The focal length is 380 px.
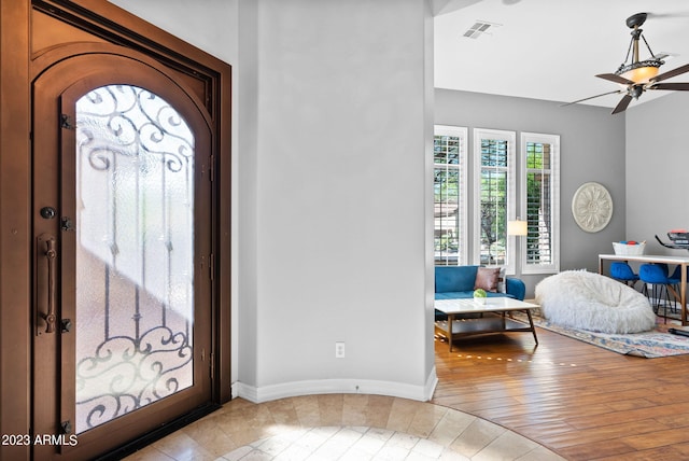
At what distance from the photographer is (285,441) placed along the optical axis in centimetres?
230

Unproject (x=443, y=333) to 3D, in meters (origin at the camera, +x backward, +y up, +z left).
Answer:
(-4.43, -1.19, -1.14)

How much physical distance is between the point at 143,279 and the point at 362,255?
1492 mm

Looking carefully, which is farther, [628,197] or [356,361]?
[628,197]

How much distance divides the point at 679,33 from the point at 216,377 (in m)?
6.10

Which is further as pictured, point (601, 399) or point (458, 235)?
point (458, 235)

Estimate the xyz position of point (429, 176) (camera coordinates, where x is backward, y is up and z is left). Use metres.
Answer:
(-3.01, 0.43, -0.66)

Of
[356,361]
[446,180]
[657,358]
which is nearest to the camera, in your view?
[356,361]

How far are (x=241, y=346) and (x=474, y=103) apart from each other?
5.50 meters

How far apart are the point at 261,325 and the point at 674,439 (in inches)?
107

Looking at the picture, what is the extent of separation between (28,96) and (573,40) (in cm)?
532

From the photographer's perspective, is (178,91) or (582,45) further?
(582,45)

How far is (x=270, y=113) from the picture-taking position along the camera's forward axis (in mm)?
2826

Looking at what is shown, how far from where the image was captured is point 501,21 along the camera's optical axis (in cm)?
418

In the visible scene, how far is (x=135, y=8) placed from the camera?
7.23ft

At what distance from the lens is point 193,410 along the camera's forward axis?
261 centimetres

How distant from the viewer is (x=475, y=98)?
6441mm

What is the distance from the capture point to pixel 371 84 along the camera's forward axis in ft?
9.59

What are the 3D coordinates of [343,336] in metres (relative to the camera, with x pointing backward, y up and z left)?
(-2.95, -0.82, 0.00)

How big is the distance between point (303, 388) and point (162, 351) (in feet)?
3.47

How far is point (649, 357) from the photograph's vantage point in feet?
12.5

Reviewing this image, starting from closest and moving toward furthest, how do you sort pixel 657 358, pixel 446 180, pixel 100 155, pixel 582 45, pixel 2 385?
pixel 2 385, pixel 100 155, pixel 657 358, pixel 582 45, pixel 446 180

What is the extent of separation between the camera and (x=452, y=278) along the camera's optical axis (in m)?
5.60
